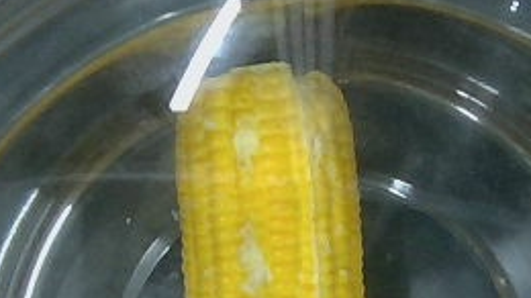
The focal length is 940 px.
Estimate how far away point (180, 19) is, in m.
0.216
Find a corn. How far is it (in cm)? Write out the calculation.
Pixel: (264, 137)
Opposite edges: (183, 236), (358, 224)
Size in the image = √((358 - 183)² + (236 - 224)²) = 175 px
Actual size ≈ 4.8 cm
Depth = focal length × actual size / size in the image = 940 × 4.8 / 175 = 25.8 cm
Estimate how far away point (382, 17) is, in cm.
23.2
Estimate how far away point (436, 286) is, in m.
0.300
